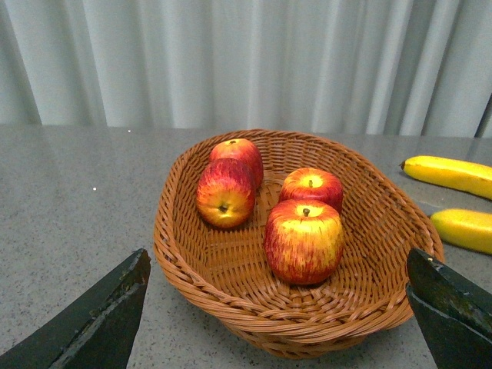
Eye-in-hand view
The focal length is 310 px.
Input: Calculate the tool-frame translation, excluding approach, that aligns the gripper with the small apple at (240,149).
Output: 1.5 cm left, then 7.3 cm down
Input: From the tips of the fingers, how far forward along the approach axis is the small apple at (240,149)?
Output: 26.5 cm
